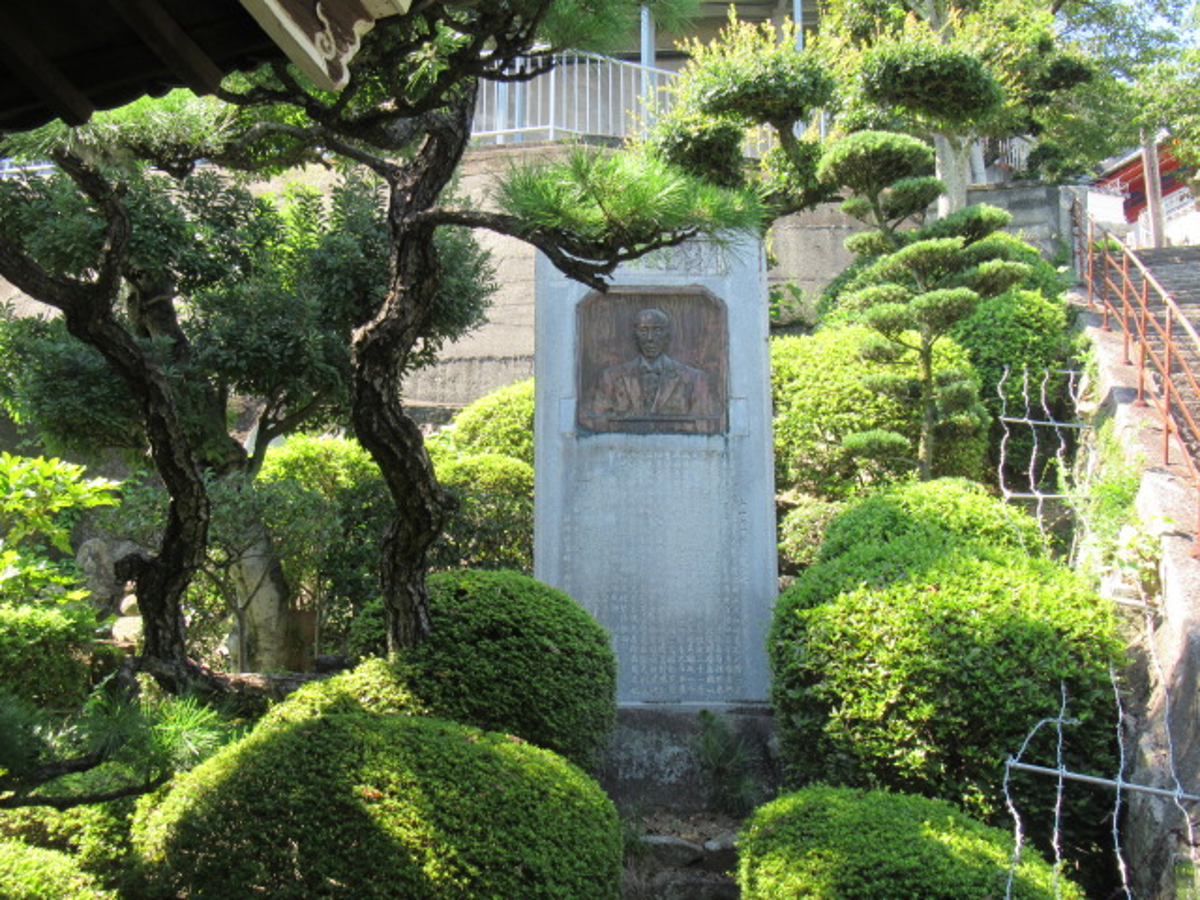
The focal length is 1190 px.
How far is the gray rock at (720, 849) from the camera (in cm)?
539.5
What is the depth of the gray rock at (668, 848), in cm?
540.6
